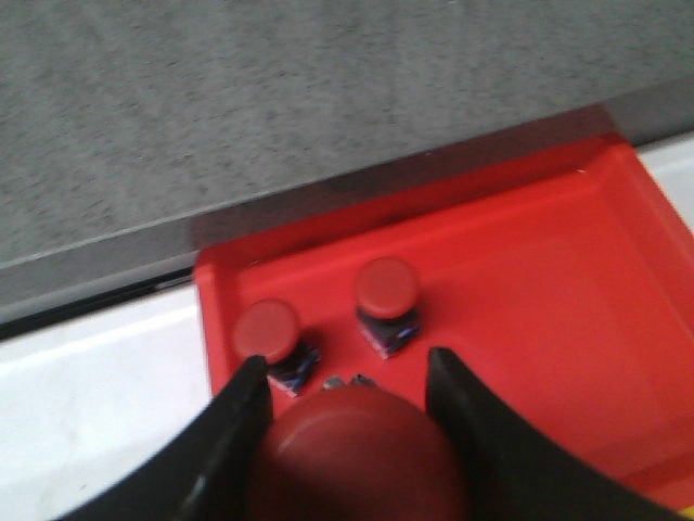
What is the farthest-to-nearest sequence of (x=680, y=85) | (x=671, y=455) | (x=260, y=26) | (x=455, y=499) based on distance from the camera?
(x=260, y=26), (x=680, y=85), (x=671, y=455), (x=455, y=499)

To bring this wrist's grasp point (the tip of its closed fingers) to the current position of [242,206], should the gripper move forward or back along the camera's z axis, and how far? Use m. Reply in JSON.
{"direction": "forward", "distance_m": 0.212}

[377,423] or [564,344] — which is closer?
[377,423]

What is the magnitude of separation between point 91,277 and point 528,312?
0.958 ft

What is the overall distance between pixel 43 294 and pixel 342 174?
209mm

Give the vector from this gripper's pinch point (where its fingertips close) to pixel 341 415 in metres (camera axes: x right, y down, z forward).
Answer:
(-0.003, -0.004, -0.028)

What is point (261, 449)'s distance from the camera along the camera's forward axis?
9.2 cm

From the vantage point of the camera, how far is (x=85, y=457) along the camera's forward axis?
352mm

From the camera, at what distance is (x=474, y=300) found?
1.233 ft

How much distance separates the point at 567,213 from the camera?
15.90 inches

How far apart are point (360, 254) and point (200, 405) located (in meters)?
0.155

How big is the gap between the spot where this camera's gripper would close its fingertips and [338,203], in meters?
0.247

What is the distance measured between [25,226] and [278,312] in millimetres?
166

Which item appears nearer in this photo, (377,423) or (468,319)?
(377,423)

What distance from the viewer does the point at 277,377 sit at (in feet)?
1.084

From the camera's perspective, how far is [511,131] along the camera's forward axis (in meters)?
0.344

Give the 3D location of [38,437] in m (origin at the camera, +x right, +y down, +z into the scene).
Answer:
(-0.204, 0.127, 0.361)

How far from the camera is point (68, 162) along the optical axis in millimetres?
351

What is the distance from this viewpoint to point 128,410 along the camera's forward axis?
1.198 ft

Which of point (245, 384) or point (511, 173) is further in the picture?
point (511, 173)

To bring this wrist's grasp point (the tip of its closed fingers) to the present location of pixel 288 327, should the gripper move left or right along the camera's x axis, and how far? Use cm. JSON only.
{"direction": "left", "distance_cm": 3.4}

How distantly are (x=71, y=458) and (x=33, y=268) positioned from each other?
0.129 metres

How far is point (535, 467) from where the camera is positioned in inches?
2.75

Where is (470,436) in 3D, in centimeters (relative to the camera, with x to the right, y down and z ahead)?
(1.9, 2.9, 8.1)

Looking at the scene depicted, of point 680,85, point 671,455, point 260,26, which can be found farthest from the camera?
point 260,26

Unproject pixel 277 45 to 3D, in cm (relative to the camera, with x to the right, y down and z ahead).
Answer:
(-4.9, -14.9, 39.3)
